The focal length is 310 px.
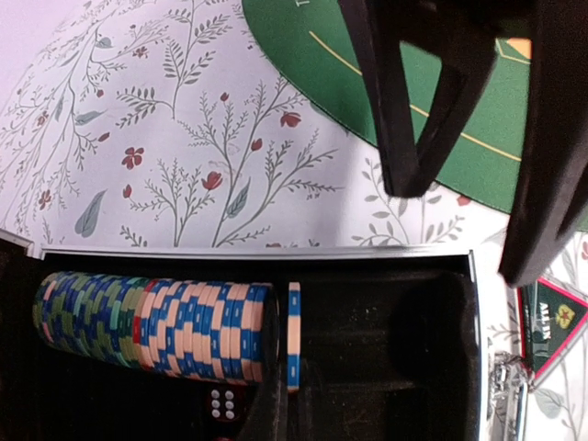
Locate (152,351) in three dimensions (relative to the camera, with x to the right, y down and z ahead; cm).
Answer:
(-4.9, 4.8, 9.7)

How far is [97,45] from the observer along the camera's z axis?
0.229m

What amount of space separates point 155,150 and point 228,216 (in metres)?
0.067

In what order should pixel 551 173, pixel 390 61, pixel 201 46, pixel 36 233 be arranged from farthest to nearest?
pixel 201 46, pixel 36 233, pixel 390 61, pixel 551 173

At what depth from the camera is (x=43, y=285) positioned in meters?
0.112

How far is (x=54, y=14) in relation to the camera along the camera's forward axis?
0.922ft

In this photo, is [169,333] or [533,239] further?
[169,333]

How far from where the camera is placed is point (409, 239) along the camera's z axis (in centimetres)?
14.3

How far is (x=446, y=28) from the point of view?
0.088 meters

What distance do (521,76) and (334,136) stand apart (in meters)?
0.152

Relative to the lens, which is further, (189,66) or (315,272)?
(189,66)

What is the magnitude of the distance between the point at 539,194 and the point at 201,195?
0.492 ft

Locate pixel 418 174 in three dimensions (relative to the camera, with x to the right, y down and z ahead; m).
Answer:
(0.046, -0.015, 0.107)

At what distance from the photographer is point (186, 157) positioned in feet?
0.562

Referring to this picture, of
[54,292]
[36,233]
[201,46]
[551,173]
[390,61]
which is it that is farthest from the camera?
[201,46]

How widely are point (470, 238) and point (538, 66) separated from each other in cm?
11.8

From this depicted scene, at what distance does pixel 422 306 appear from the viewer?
4.75 inches

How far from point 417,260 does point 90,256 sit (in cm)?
14.1

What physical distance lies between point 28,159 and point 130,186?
0.411ft

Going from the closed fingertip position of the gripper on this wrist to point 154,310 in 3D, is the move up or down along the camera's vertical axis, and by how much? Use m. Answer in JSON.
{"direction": "up", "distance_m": 0.019}

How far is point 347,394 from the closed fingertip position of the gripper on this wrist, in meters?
0.039

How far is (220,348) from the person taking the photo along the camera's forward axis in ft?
0.308

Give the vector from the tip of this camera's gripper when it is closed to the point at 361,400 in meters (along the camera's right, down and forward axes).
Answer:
(0.029, 0.026, 0.022)

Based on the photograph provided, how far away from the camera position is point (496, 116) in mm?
159

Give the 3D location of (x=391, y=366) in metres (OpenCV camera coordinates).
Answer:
(0.041, 0.062, 0.115)

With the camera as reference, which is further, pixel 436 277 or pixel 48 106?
pixel 48 106

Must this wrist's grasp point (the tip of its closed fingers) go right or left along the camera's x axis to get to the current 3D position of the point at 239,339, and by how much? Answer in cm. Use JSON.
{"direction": "left", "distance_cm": 1.7}
